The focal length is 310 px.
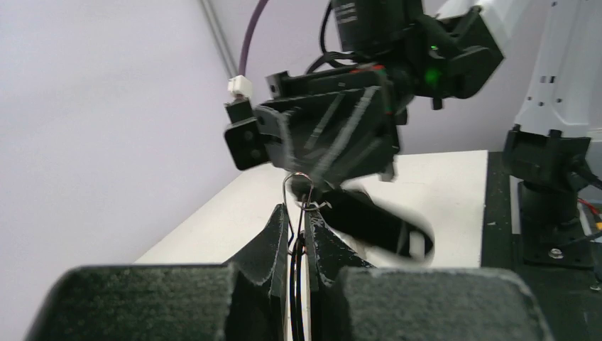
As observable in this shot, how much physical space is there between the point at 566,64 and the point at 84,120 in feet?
2.635

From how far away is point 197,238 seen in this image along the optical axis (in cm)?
72.2

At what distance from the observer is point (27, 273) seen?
22.07 inches

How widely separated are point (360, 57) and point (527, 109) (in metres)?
0.268

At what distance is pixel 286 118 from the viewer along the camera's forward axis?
0.203 meters

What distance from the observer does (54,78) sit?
0.585 m

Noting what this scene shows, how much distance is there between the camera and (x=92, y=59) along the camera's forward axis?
639 mm

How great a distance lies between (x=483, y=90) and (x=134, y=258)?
0.884 m

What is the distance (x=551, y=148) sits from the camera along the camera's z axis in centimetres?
36.7

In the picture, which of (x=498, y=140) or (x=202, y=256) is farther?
(x=498, y=140)

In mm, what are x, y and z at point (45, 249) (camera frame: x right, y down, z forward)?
(-495, 145, 581)

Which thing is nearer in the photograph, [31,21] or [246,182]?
[31,21]

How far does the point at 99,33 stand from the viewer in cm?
64.9

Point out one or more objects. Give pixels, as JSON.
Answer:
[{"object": "keyring", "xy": [297, 187]}]

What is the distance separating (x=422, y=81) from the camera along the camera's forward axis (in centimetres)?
27.0

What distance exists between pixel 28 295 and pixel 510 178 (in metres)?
0.921

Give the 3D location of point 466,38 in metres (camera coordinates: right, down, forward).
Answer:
(0.132, -0.110, 0.249)

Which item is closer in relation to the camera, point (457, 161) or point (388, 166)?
point (388, 166)
